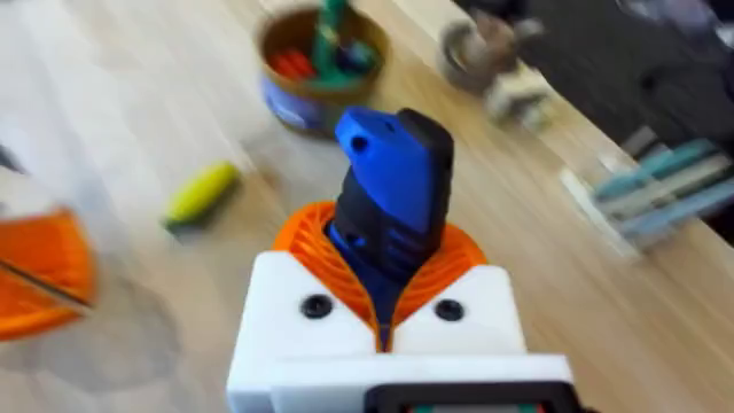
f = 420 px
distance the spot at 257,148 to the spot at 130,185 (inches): 5
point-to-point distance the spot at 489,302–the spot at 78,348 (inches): 14
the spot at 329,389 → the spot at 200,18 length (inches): 23
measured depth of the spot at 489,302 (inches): 6
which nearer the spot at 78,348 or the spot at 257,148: spot at 78,348
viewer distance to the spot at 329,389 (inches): 4
